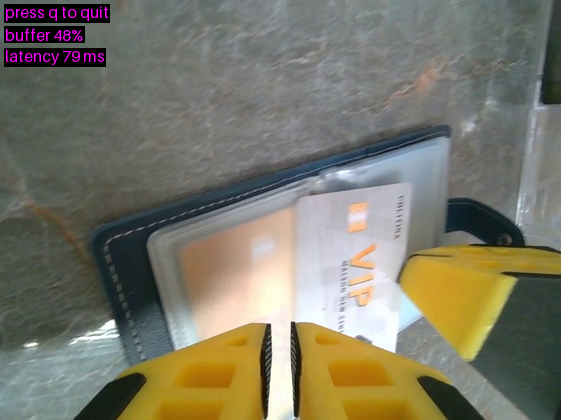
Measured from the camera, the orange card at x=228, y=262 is 10.9 centimeters away.
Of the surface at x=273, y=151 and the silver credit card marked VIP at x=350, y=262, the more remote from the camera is the silver credit card marked VIP at x=350, y=262.
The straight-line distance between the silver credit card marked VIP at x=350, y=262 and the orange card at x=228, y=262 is 5.2 centimeters.
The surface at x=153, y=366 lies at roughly 6.6 centimeters from the camera.
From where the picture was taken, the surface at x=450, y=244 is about 19.9 centimeters away.
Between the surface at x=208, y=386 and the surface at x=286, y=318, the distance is 5.9 centimeters.
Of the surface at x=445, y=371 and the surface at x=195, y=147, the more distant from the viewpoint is the surface at x=445, y=371.
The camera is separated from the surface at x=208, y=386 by 7.1 centimeters.
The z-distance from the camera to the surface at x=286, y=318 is 12.7 centimeters.
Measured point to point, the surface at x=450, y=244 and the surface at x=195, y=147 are 16.5 centimeters apart.
